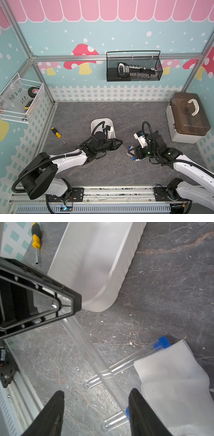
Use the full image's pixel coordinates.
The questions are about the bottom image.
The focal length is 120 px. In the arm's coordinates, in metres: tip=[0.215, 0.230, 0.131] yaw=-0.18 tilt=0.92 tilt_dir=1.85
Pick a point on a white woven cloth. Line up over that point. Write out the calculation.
White woven cloth: at (173, 385)
Where the gripper would land: (134, 388)
Error right in the image ≈ 0.053 m
Error up in the image ≈ 0.006 m
Image right, in the arm's axes = (cos(yaw), sin(yaw)) = (cos(-0.18), sin(-0.18)) = (0.984, -0.179)
Image up, in the arm's axes = (-sin(yaw), cos(yaw)) = (0.179, 0.984)
Move = error right * image right + error up * image up = 0.053 * (0.984, -0.179) + 0.006 * (0.179, 0.984) = (0.053, -0.004) m
New position = tip + move = (0.215, 0.230) + (0.053, -0.004) = (0.268, 0.226) m
Distance to move = sqrt(0.053^2 + (-0.004)^2) = 0.053 m
Lined up before the move (within 0.02 m)? 0.053 >= 0.02, so no
